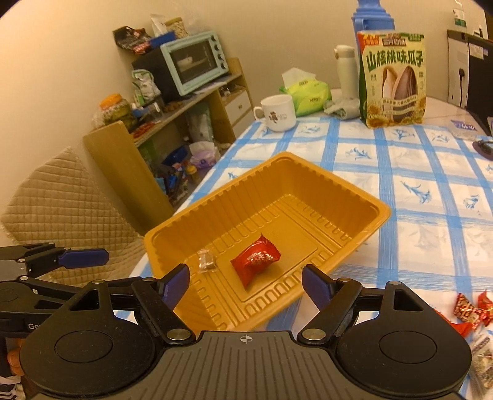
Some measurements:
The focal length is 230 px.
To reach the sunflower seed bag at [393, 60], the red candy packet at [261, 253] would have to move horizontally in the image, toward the right.
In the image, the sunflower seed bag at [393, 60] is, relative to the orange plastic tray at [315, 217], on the right.
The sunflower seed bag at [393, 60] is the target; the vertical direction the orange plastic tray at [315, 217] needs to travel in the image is up.
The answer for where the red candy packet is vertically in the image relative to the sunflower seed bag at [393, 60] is down.
